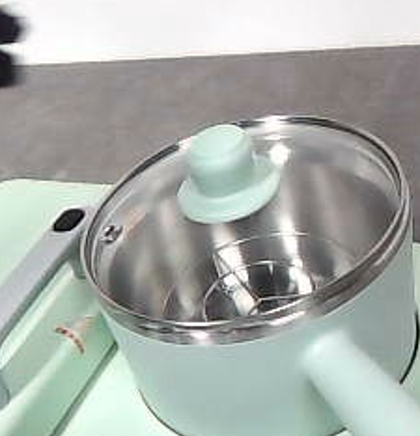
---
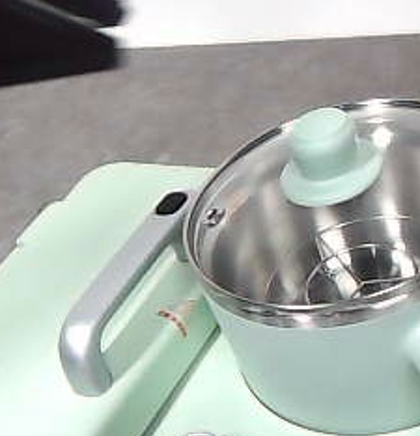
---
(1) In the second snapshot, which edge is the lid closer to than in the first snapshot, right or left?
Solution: right
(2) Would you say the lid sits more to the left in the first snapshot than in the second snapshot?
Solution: yes
